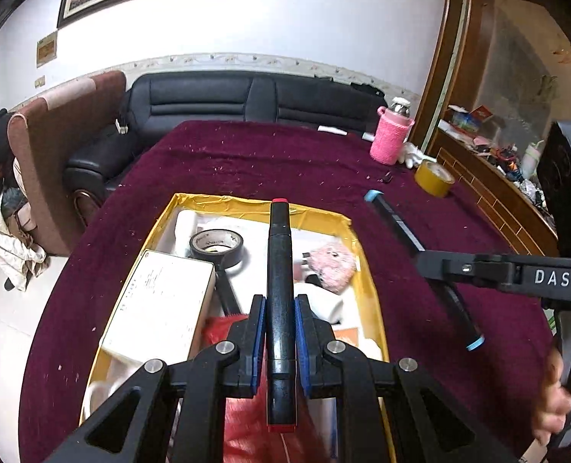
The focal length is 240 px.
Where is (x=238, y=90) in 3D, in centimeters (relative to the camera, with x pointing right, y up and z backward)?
(-28.0, 86.9, -123.4)

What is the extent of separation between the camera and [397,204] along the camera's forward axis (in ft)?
1.409

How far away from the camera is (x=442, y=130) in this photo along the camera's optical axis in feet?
3.917

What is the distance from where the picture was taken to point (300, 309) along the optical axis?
104mm

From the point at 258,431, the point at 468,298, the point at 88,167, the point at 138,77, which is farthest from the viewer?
the point at 138,77

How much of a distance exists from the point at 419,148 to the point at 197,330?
6.348 feet

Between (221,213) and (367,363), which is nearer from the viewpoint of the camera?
(367,363)

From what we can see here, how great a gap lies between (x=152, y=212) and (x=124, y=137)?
1192mm

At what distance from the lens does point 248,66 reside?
1330mm

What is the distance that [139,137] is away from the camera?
117.9cm

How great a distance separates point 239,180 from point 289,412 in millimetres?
361

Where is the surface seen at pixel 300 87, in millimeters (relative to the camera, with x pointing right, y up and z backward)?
(103, 923, -1301)

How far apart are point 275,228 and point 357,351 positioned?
0.094 m

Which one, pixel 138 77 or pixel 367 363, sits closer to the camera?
pixel 367 363

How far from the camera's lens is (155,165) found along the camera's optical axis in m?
0.382

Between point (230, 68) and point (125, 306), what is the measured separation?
170.0 centimetres

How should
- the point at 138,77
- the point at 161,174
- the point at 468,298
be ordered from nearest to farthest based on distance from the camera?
the point at 468,298
the point at 161,174
the point at 138,77

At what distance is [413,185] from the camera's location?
518 mm

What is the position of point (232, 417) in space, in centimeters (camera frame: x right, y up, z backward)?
(-3.5, -12.4, -11.7)

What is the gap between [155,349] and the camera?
0.422 ft

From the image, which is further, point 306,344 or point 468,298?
point 468,298

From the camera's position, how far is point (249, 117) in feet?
4.295

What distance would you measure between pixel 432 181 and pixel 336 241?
394 mm
